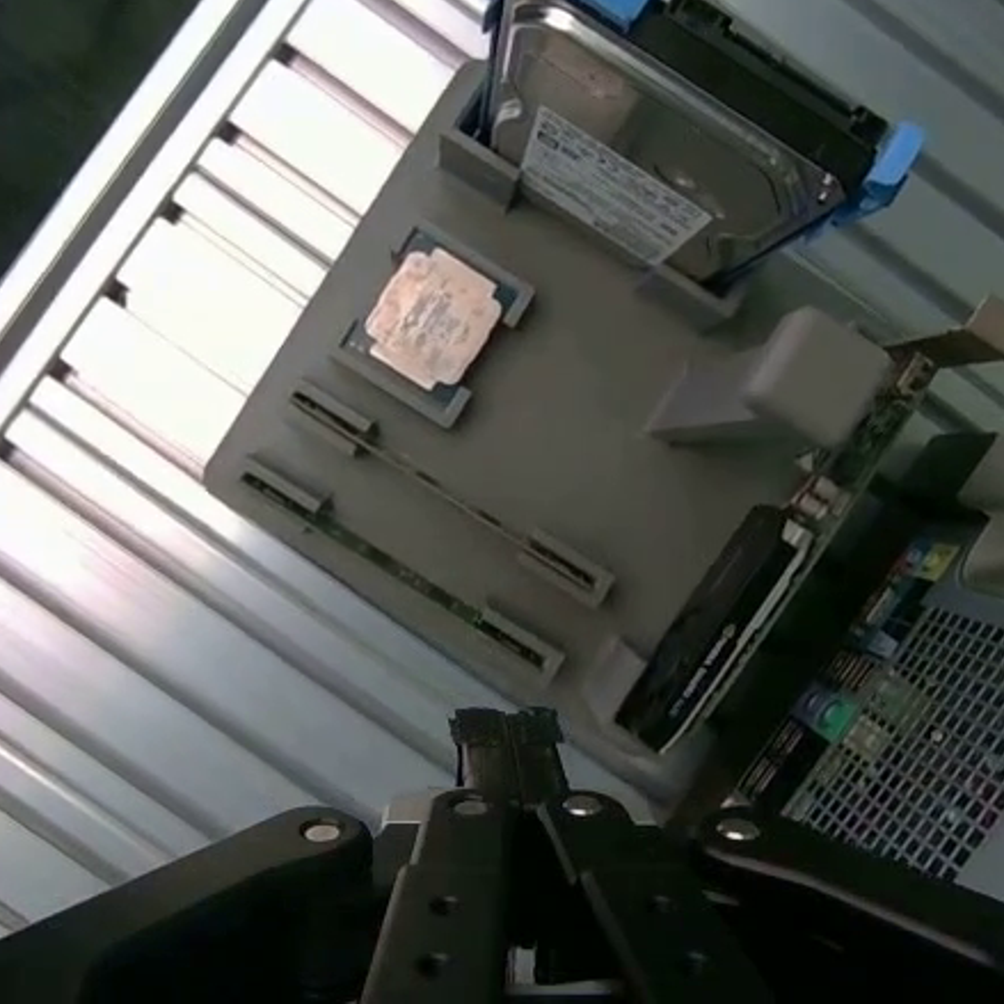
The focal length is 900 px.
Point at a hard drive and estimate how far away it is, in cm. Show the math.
Position in the image: (664, 133)
Edge pixels: (500, 22), (811, 223)
Apparent size = sqrt((811 - 500)^2 + (223 - 22)^2) = 370 px
True size: about 10.0 cm
Distance from the camera = focal length * true size / apparent size = 900 * 10.0 / 370 = 24.3 cm
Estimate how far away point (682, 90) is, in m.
0.221
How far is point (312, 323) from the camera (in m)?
0.363
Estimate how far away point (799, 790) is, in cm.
32.2
